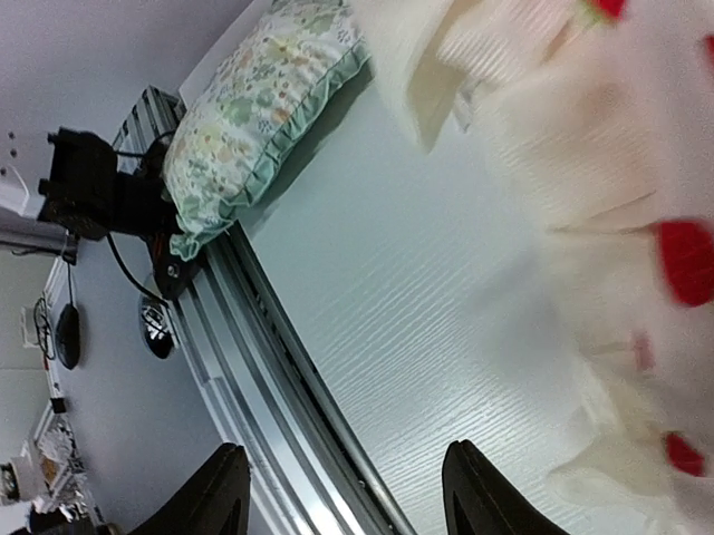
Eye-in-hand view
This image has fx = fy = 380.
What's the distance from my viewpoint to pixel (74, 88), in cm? 37.2
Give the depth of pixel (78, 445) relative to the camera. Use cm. 50.9
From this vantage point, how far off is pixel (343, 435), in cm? 26.5
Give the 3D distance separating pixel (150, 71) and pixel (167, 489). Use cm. 52.6
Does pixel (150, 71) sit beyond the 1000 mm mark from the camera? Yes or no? No
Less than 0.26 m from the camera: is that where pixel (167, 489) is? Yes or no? No
